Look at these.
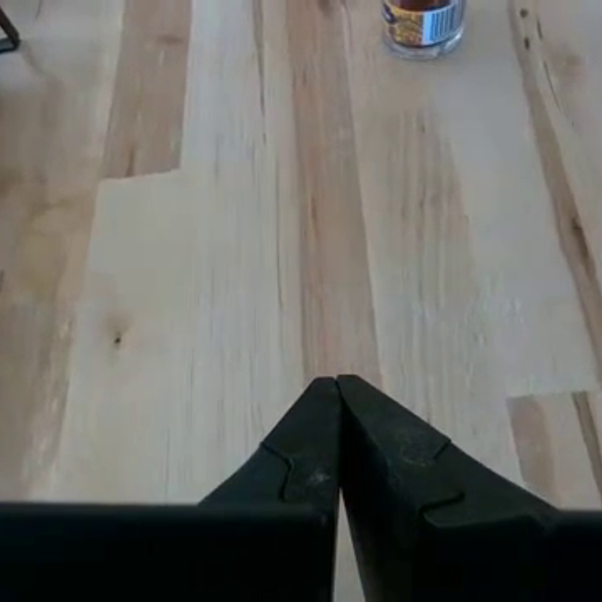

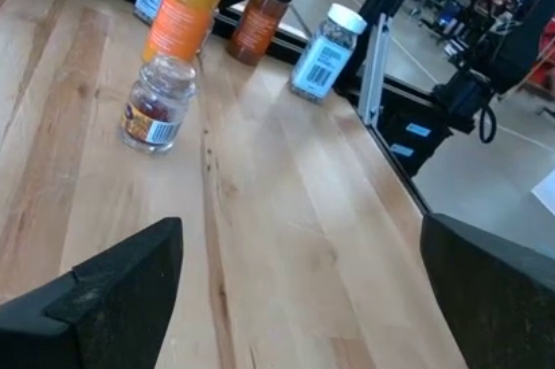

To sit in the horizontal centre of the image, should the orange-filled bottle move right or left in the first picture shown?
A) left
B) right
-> A
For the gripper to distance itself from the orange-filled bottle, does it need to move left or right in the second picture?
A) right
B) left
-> A
